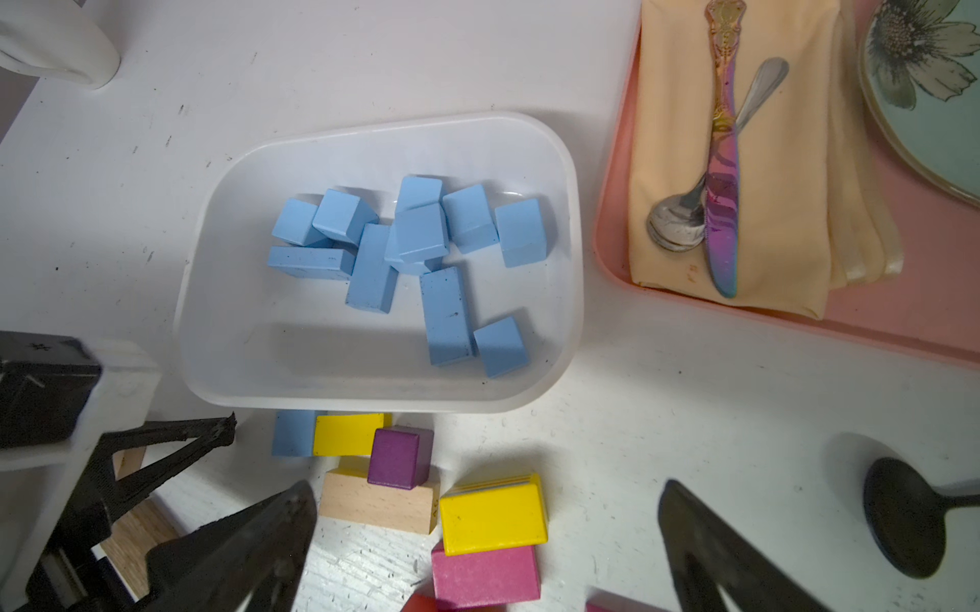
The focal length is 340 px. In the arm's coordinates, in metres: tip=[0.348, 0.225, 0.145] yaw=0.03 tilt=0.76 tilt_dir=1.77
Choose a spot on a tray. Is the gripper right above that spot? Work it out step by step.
Tray: pixel (397, 406)
Spot straight below the gripper: (521, 450)
Gap right in the image ≈ -0.058 m
Gap up in the image ≈ 0.024 m
Image right, in the arm's axes = (cos(yaw), sin(yaw)) = (cos(0.03), sin(0.03)) = (1.000, 0.030)
Image up, in the arm's axes = (-sin(yaw), cos(yaw)) = (-0.030, 1.000)
Move = gap right * image right + gap up * image up = -0.058 * (1.000, 0.030) + 0.024 * (-0.030, 1.000) = (-0.059, 0.022) m
New position = tip + move = (0.348, 0.225) + (-0.059, 0.022) = (0.289, 0.247) m
Length of the move = sqrt((-0.059)^2 + 0.022^2) = 0.063 m
Lined up (within 0.02 m)? 0.063 >= 0.02, so no
